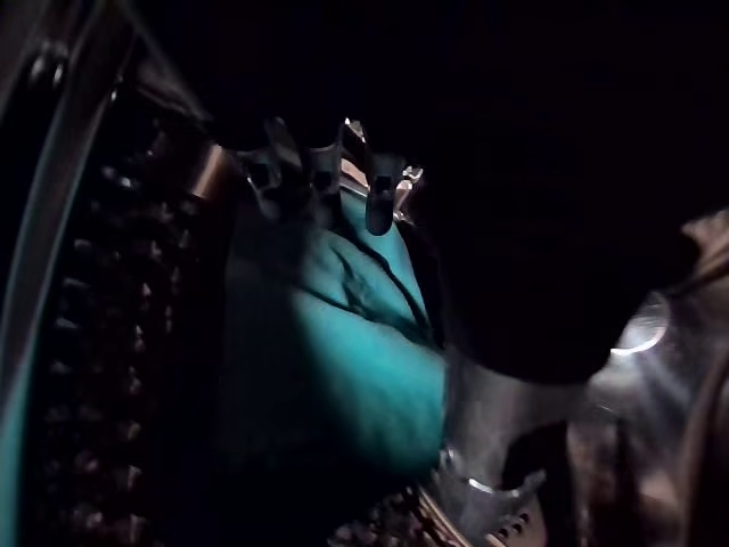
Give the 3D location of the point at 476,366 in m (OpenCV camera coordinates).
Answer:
(0.022, 0.018, 0.074)

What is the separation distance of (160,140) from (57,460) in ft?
0.259

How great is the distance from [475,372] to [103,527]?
4.07 inches

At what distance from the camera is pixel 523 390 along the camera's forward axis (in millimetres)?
73

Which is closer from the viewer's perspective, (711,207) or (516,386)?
(711,207)

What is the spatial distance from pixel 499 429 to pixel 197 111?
93mm

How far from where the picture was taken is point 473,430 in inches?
3.48

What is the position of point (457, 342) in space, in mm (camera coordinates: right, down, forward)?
(18, 12, 73)

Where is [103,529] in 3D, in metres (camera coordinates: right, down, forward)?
(-0.070, 0.064, 0.089)

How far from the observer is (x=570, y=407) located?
75mm

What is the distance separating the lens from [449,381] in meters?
0.088

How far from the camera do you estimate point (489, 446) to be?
0.089m

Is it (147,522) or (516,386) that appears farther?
(147,522)

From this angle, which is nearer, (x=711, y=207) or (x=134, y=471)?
(x=711, y=207)

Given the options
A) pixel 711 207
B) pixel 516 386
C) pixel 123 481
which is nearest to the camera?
pixel 711 207

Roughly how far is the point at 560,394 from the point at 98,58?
13.6cm

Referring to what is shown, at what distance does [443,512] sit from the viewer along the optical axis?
110mm

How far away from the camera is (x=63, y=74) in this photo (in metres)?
0.081

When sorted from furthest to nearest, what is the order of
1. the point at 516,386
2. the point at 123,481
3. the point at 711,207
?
the point at 123,481
the point at 516,386
the point at 711,207

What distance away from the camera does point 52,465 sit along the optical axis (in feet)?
0.265

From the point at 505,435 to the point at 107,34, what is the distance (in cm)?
13.9

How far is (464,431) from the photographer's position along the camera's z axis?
9.1 cm
